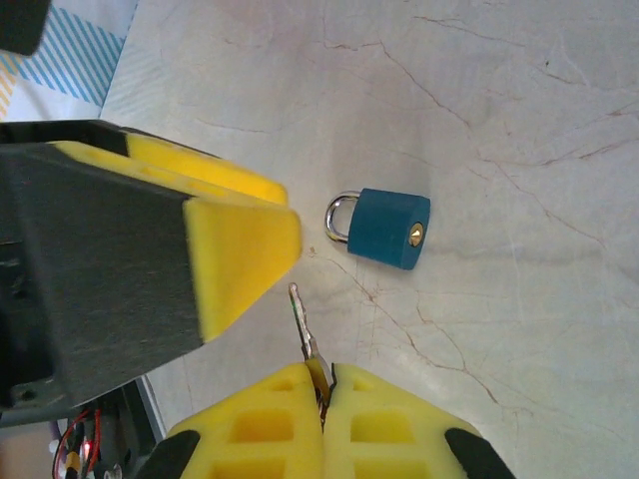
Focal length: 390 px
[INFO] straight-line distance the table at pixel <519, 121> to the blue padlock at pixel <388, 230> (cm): 5
